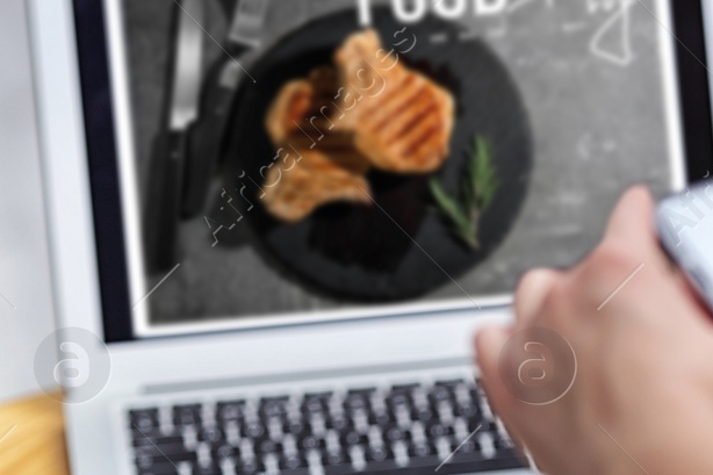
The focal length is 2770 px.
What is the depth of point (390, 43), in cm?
147.0
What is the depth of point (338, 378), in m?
1.474
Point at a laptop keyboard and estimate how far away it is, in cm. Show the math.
Pixel: (315, 440)
Opposite edges: (134, 455), (505, 429)
Size in pixels = sqrt((505 - 134)^2 + (455 - 429)^2) = 372 px
Physical size ≈ 19.0 cm
Distance from the camera = focal length * physical size / size in pixels = 2770 * 19.0 / 372 = 141.5 cm
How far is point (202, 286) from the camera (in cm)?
147.9
